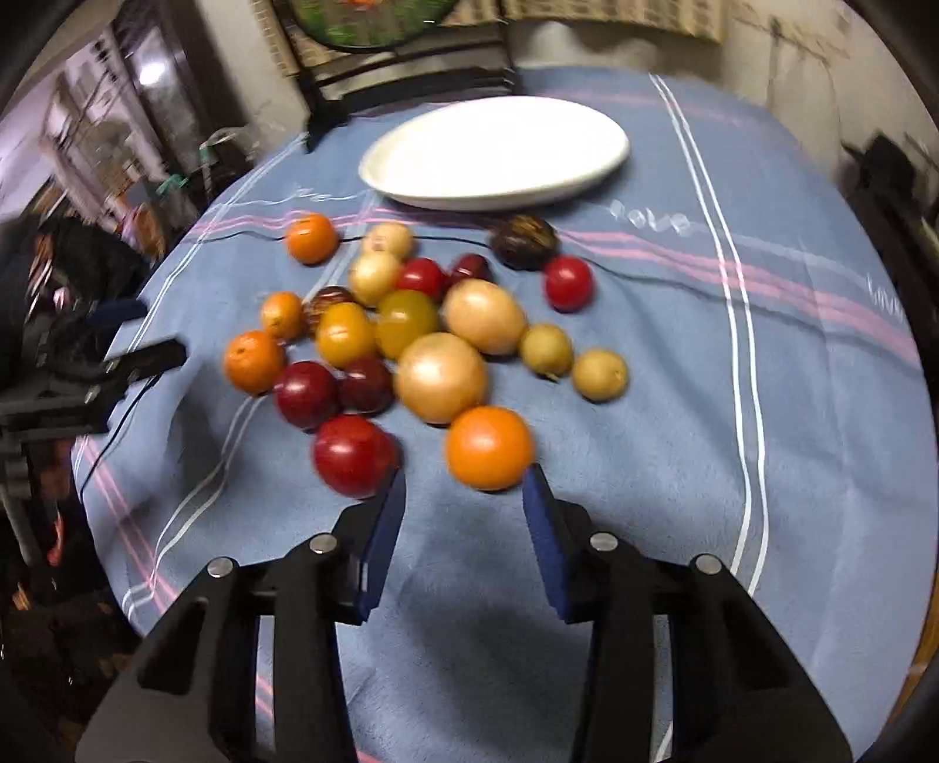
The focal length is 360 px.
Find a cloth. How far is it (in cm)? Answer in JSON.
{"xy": [770, 438], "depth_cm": 13.9}
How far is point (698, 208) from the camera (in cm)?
22.4
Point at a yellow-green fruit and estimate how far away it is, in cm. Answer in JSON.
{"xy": [601, 374], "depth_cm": 16.3}
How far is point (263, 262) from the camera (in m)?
0.308
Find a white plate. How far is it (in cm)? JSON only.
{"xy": [484, 155], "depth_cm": 31.4}
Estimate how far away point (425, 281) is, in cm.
21.4
